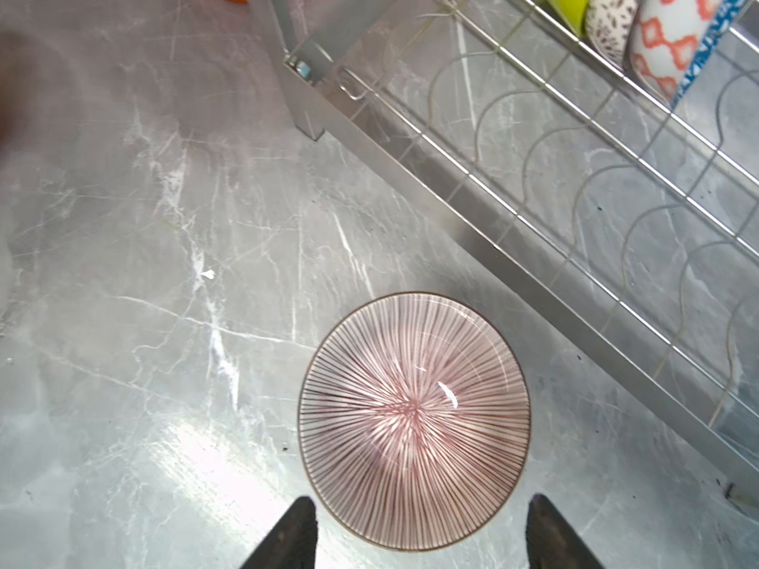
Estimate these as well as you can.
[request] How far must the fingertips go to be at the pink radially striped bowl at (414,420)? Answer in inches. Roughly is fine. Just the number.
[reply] 5
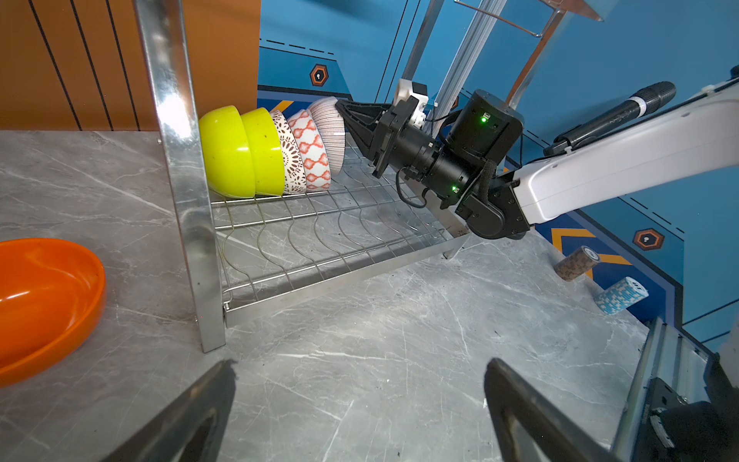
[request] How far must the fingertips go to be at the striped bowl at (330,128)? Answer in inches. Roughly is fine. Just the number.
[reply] 13
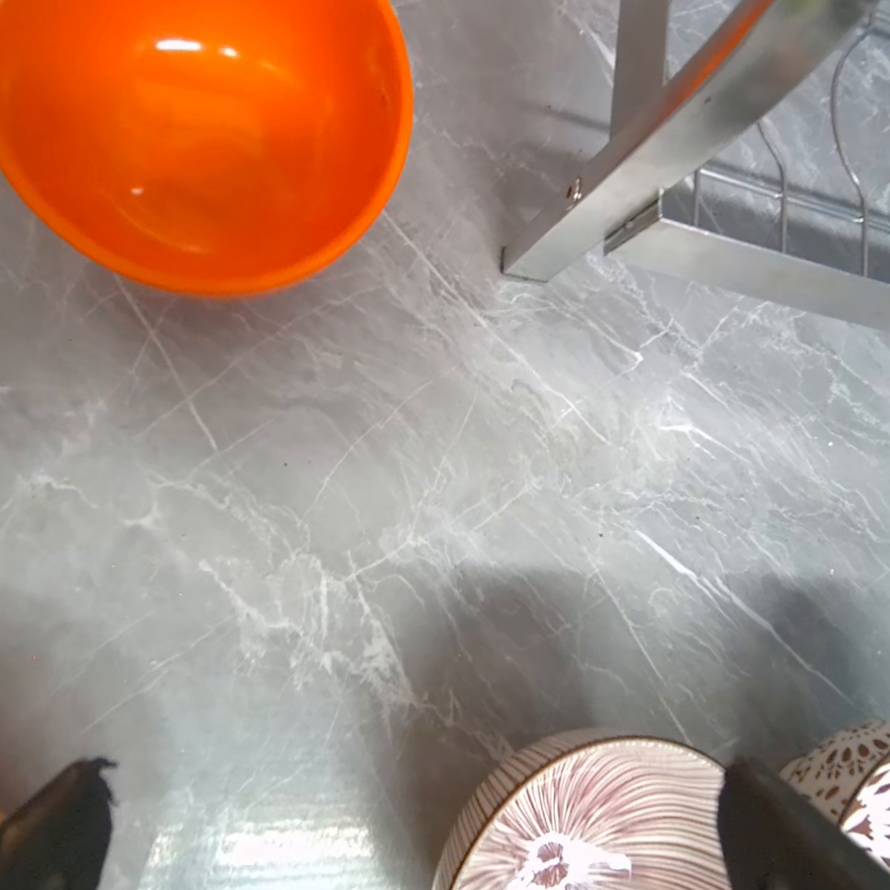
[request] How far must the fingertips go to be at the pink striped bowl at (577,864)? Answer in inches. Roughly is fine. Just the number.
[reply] 6
